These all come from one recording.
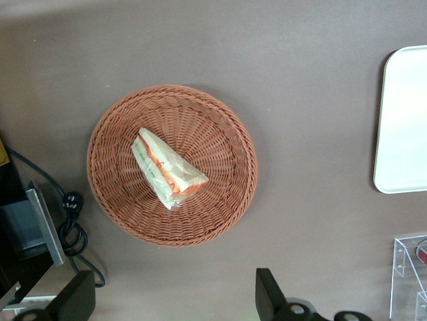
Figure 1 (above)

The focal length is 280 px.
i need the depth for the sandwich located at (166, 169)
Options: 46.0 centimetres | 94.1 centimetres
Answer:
46.0 centimetres
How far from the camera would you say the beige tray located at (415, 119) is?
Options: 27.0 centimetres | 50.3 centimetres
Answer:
50.3 centimetres
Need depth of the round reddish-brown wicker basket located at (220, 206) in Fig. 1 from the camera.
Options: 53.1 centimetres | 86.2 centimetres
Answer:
53.1 centimetres
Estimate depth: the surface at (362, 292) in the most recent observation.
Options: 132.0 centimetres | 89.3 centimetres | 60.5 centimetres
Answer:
60.5 centimetres
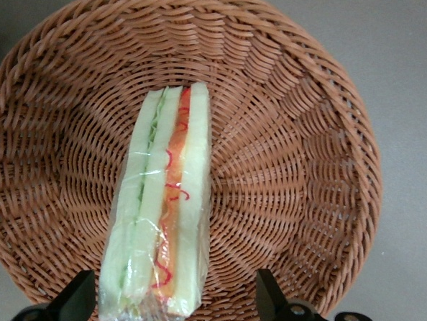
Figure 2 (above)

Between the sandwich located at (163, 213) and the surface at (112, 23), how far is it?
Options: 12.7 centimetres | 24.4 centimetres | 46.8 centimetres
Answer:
12.7 centimetres
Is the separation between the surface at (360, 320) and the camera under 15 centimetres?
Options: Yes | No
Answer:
Yes
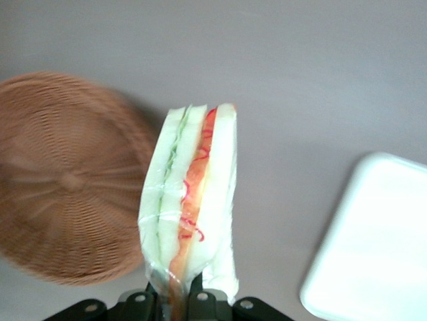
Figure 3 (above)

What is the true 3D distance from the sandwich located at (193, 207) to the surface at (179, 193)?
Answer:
1.0 centimetres
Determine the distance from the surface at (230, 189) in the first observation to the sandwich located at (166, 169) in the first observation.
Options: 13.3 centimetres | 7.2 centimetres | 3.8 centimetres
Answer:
13.3 centimetres
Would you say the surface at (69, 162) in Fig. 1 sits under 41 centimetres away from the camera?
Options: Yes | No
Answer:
No
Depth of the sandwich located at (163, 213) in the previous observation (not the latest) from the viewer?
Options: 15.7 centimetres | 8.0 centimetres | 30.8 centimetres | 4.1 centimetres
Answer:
15.7 centimetres
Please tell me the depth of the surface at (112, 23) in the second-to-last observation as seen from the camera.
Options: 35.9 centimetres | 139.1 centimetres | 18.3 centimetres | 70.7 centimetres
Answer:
18.3 centimetres
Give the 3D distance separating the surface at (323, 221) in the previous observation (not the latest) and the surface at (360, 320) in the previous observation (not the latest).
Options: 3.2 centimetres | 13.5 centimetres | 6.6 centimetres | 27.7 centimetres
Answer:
13.5 centimetres
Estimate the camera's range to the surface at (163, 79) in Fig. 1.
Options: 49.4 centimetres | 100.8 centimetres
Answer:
49.4 centimetres
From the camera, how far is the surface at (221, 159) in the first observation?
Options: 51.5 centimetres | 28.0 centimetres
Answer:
51.5 centimetres
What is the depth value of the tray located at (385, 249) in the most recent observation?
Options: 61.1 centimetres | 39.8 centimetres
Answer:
39.8 centimetres
